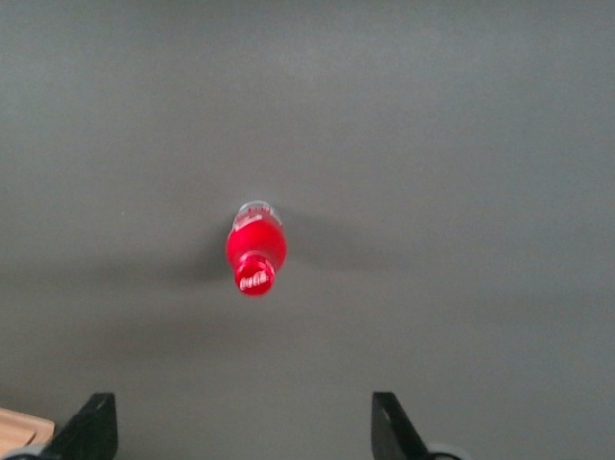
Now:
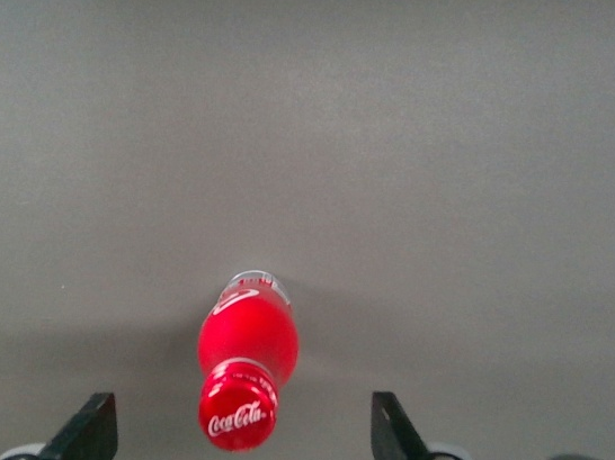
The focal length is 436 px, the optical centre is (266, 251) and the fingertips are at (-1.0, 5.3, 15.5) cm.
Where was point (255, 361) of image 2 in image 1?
[262, 253]
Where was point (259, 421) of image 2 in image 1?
[265, 282]
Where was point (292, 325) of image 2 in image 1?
[283, 237]
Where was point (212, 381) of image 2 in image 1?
[240, 263]
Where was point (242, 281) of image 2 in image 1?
[250, 209]
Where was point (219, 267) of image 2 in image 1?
[232, 199]
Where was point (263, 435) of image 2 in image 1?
[267, 288]
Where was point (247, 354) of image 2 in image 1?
[257, 251]
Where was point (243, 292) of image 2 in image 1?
[252, 216]
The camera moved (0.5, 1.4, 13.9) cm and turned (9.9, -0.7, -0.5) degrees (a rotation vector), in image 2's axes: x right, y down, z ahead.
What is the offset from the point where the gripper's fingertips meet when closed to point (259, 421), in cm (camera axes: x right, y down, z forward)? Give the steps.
In image 1: (265, 282)
Lens distortion: small
Without the rotation = (265, 282) rotated by (-9.9, 0.7, 0.5) degrees = (270, 359)
Parallax in y = 359 - 421 = -62 px
Pixels from centre = 359 - 251 = 108 px
Depth = (focal length * move down - pixels from centre * move ahead) / parallax = (436 * 1.4 - 108 * 13.9) / (-62) = (610.4 - 1501.2) / (-62) = -890.8 / (-62) = 14.4 cm
Right of the camera = (x - centre x) * depth / focal length = (259 - 266) * 14.4 / 436 = -0.2 cm
Down from the camera = (y - centre y) * depth / focal length = (421 - 251) * 14.4 / 436 = 5.6 cm
From the fingertips = (right, down, depth) - fingertips = (-0.2, 5.6, 14.4) - (-1.0, 5.3, 15.5) = (0.8, 0.3, -1.1) cm
Would closing now pinch that exact spot? yes
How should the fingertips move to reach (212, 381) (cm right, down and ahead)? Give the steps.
In image 1: (240, 263)
Lens distortion: small
Without the rotation = (240, 263) rotated by (-9.9, 0.7, 0.5) degrees = (244, 339)
Parallax in y = 339 - 381 = -42 px
Pixels from centre = 339 - 251 = 88 px
Depth = (focal length * move down - pixels from centre * move ahead) / parallax = (436 * 1.4 - 88 * 13.9) / (-42) = (610.4 - 1223.2) / (-42) = -612.8 / (-42) = 14.6 cm
Right of the camera = (x - centre x) * depth / focal length = (212 - 266) * 14.6 / 436 = -1.8 cm
Down from the camera = (y - centre y) * depth / focal length = (381 - 251) * 14.6 / 436 = 4.4 cm
From the fingertips = (right, down, depth) - fingertips = (-1.8, 4.4, 14.6) - (-1.0, 5.3, 15.5) = (-0.8, -0.9, -0.9) cm
Would closing now pinch that exact spot? maybe
